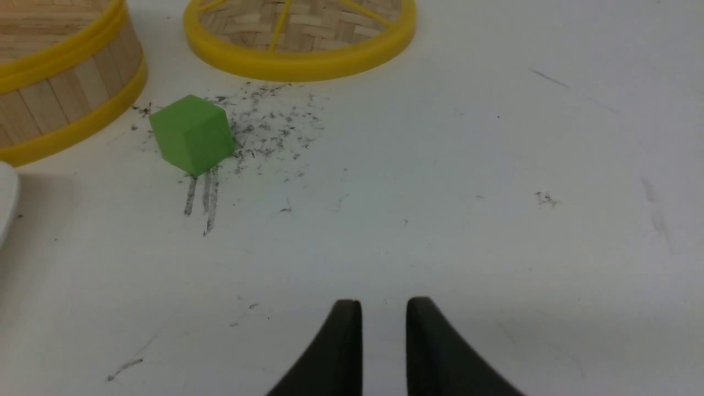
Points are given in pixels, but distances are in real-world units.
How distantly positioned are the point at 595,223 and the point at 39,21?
18.41 inches

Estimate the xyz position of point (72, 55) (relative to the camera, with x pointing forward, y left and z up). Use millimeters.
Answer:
(327, 189, 99)

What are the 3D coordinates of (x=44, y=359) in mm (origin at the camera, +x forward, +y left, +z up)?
(235, 149, -72)

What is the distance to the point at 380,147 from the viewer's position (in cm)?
34.5

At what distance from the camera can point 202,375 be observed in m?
0.229

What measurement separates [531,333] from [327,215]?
130mm

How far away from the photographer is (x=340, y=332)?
0.316 feet

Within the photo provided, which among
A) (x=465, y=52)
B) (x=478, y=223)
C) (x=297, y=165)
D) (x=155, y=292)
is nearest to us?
(x=155, y=292)

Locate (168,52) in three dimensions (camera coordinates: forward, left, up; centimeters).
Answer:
(44.6, 17.2, 13.8)

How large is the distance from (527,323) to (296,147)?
19.0 centimetres

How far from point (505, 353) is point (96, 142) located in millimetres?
304

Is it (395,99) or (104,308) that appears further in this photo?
(395,99)

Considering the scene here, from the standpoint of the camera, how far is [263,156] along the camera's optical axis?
340 millimetres

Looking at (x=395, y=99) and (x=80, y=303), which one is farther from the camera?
(x=395, y=99)

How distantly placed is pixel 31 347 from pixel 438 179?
0.783 ft

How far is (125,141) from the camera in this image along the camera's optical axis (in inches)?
13.93

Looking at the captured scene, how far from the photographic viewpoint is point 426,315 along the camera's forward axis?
0.104 m

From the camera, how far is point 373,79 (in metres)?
0.407

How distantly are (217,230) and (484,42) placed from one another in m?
0.296

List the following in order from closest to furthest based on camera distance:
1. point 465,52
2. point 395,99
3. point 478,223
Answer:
point 478,223 < point 395,99 < point 465,52

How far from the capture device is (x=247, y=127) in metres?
0.364

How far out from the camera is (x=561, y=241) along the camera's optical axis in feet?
0.924
